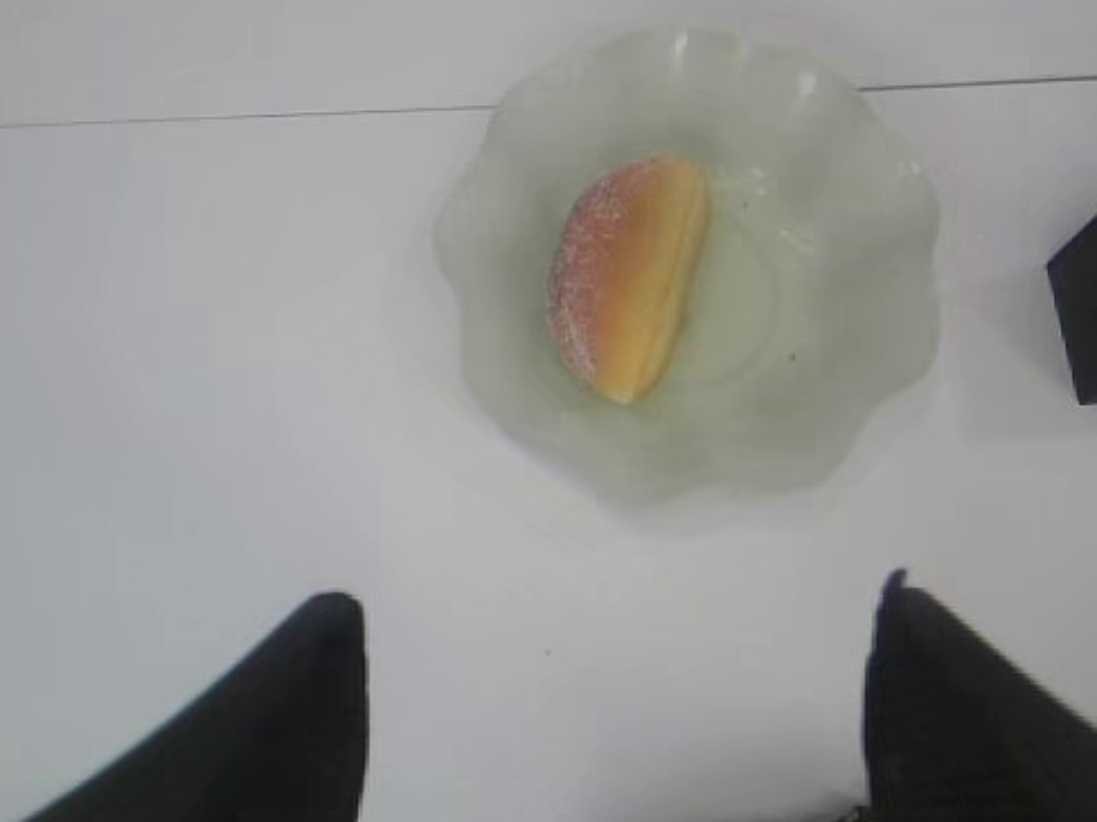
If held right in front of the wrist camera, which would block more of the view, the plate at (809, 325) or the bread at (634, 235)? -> the plate
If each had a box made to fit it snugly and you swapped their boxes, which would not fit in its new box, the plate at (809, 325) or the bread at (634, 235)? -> the plate
